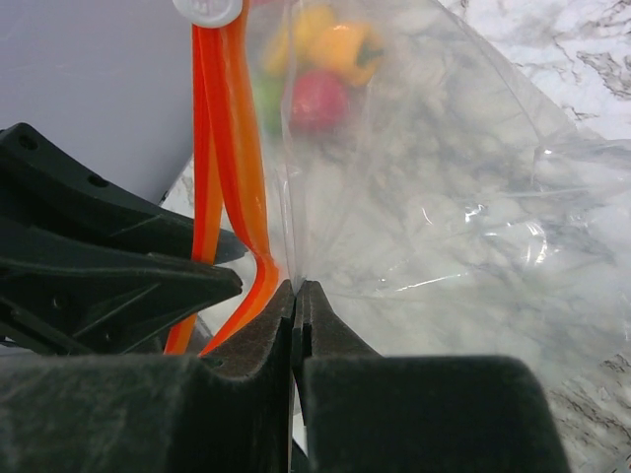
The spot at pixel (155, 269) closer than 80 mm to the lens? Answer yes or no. No
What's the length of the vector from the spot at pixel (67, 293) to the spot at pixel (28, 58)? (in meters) Measured point to point, the spot at pixel (67, 293) and the spot at pixel (28, 58) are 0.43 m apart.
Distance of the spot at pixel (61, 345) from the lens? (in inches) The camera is separated from the spot at pixel (61, 345) by 7 in.
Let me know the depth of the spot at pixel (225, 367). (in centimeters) The spot at pixel (225, 367) lies at roughly 7 cm from the camera.
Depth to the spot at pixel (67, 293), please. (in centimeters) The z-distance from the camera to the spot at pixel (67, 293) is 17 cm.
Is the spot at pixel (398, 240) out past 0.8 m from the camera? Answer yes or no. No
